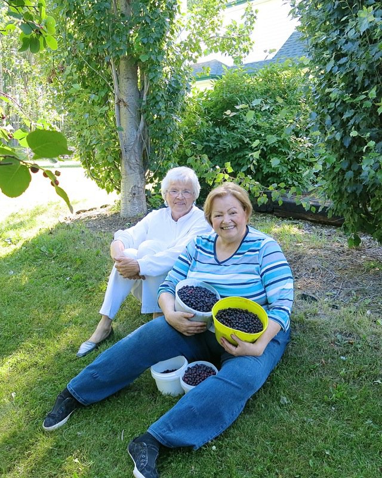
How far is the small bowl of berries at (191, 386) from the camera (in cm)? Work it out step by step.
Endpoints: (181, 387), (215, 366)
True size ≈ 21.4 cm
Apparent size = √((215 − 181)² + (387 − 366)²) = 40 px
Focal length ≈ 410 px
Depth = focal length × true size ÷ apparent size = 410 × 21.4 ÷ 40 = 219.3 cm
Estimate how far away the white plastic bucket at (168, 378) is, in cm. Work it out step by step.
Endpoints: (173, 357), (173, 396)
True size ≈ 22.1 cm
Apparent size = 396 − 357 = 39 px
Depth = focal length × true size ÷ apparent size = 410 × 22.1 ÷ 39 = 232.3 cm
